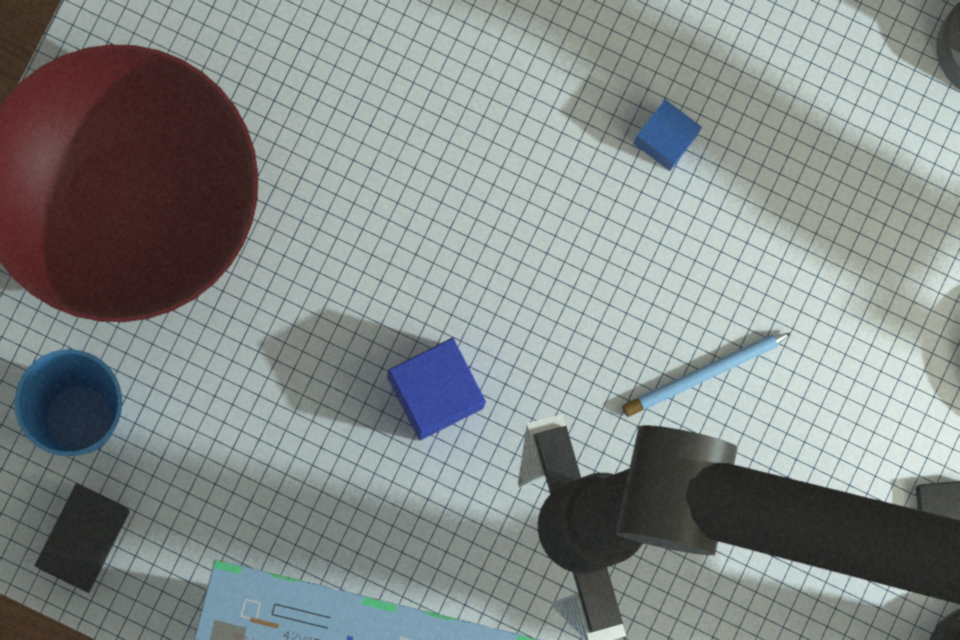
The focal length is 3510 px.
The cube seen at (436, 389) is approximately 0.05 m in width.
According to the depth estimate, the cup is 2.46 m from the camera.
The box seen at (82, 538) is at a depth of 2.41 m.
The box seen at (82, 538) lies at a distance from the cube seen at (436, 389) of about 0.26 m.
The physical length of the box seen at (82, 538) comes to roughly 0.06 m.
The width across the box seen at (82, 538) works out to 0.04 m.
